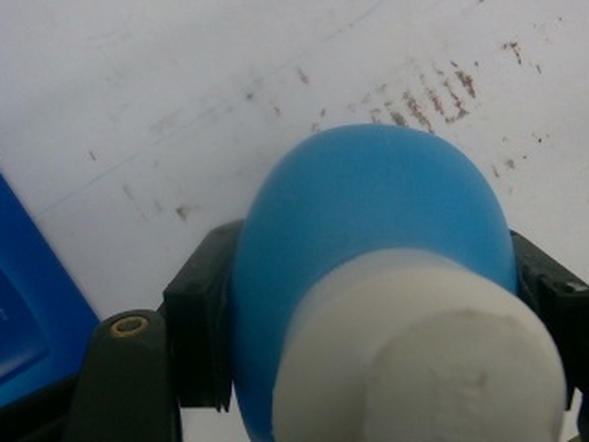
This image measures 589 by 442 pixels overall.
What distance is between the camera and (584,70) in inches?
8.82

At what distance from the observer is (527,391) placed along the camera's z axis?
0.052m

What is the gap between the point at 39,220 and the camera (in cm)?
23.4

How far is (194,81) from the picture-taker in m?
0.226

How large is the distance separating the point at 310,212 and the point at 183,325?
3.2 centimetres

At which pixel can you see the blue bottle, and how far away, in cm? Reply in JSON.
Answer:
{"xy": [372, 201], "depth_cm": 7.9}

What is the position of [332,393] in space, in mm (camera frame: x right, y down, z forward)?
(5, 23, 54)

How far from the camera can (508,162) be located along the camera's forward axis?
9.09 inches

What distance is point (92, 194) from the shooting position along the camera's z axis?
23.3 cm

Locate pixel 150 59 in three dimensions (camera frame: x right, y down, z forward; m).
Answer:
(-0.079, -0.089, 0.225)

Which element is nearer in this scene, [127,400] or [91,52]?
[127,400]

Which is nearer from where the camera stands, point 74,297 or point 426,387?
point 426,387

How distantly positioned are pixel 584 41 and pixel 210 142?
226 millimetres

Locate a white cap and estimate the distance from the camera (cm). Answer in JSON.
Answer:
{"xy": [427, 360], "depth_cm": 5.1}

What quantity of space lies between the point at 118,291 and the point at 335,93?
0.170 meters

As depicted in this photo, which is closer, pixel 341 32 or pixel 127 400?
pixel 127 400

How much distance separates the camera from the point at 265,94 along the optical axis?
0.227 metres

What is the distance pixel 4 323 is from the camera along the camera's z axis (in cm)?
18.0

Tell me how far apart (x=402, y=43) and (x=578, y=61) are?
0.107m
